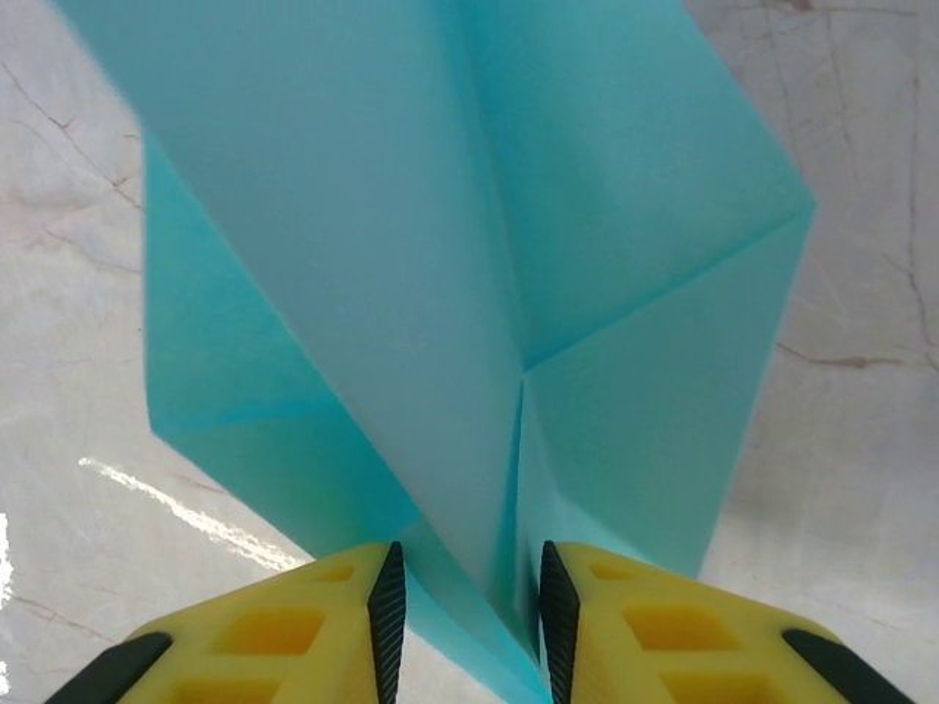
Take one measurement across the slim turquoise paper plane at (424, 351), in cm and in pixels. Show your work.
Physical size ~ 12.0 cm
Endpoints: (147, 351), (769, 351)
Size in the image = 769 - 147 = 622 px
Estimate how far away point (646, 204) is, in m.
0.091
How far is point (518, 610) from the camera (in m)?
0.097
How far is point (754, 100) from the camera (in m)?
0.084
